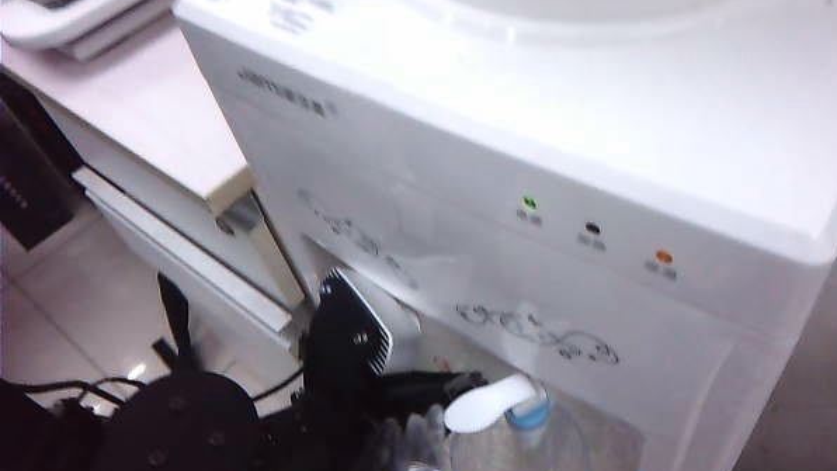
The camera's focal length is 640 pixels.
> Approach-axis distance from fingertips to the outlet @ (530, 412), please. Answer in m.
Roughly 0.155 m ahead of the tips.
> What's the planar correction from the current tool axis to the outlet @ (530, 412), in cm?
It's 4.3 cm to the right and 19.5 cm down.
